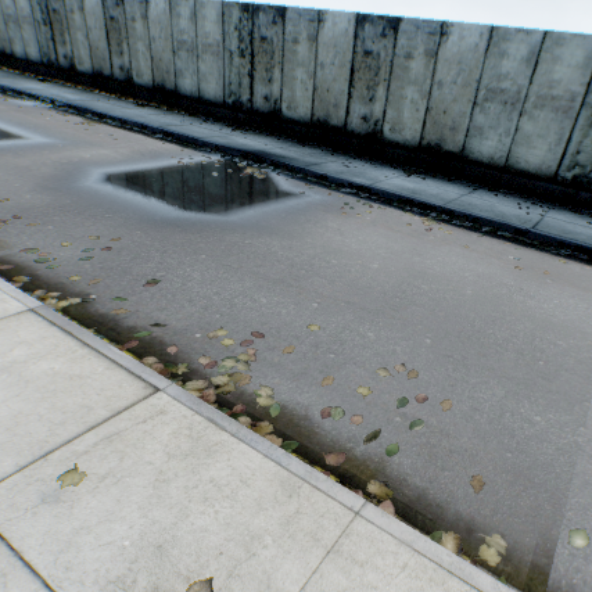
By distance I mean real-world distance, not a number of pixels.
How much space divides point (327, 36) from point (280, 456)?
13.1 m

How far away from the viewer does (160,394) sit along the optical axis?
11.8 ft

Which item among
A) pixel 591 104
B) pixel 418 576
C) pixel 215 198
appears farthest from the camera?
pixel 591 104

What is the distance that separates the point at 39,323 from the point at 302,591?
137 inches

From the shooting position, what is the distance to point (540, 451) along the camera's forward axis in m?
3.50

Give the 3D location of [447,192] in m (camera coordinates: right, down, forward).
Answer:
(3.68, -2.45, 10.68)

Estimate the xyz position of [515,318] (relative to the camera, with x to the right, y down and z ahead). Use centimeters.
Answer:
(291, 31, 562)

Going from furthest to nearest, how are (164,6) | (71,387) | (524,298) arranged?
(164,6) → (524,298) → (71,387)

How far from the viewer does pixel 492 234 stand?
8696 millimetres

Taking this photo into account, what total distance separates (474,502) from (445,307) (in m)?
3.14

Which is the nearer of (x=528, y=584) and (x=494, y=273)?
(x=528, y=584)

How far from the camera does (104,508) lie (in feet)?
8.73

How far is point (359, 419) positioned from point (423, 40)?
11.1 m

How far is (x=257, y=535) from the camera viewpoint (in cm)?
252

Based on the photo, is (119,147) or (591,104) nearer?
(591,104)

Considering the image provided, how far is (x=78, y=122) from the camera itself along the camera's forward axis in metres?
14.8

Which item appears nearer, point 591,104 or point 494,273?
point 494,273

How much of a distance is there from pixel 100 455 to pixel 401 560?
2.06 m

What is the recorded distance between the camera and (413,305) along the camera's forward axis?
5721mm

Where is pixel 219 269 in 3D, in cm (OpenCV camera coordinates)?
(-101, -32, 624)

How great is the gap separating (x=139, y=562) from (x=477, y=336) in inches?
166

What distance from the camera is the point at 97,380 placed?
3711 millimetres

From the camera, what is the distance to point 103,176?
9768 mm
